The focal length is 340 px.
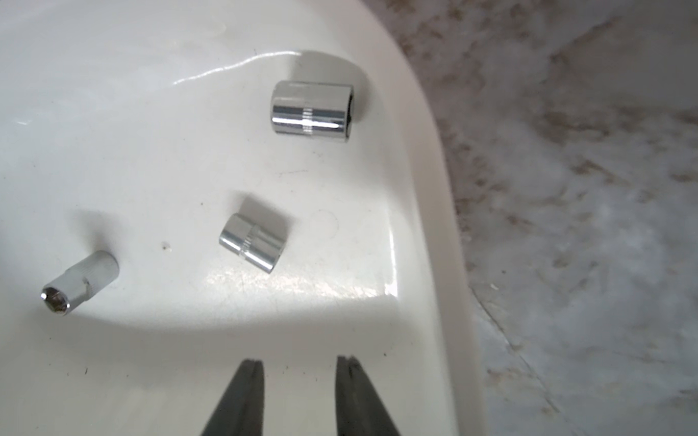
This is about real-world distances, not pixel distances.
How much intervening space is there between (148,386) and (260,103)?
15.7cm

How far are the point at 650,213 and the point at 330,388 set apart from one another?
129 mm

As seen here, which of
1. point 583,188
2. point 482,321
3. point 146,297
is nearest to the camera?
point 583,188

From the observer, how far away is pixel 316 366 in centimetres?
16.2

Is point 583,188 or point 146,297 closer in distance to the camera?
point 583,188

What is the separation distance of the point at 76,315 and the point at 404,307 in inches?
7.13

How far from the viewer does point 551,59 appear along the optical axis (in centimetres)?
10.8

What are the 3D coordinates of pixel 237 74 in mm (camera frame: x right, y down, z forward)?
(-41, -49, 116)

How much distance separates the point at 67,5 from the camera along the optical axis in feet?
0.187

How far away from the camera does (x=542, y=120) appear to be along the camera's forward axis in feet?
0.376

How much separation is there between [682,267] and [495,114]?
7.4 cm

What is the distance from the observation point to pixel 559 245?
130 millimetres

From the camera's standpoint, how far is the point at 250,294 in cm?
15.5

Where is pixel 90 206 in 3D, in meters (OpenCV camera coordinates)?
(-0.125, -0.005, 0.151)

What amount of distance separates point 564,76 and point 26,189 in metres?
0.233

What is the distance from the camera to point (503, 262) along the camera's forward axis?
0.135m

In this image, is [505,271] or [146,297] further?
[146,297]

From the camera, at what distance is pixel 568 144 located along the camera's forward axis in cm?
11.7

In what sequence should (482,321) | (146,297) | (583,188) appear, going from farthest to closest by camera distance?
(146,297)
(482,321)
(583,188)

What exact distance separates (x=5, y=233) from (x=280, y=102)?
0.182 m

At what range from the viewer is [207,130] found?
0.415 feet

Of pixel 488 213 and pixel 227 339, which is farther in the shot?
pixel 227 339

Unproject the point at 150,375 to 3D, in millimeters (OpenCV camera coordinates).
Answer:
(-108, 79, 182)
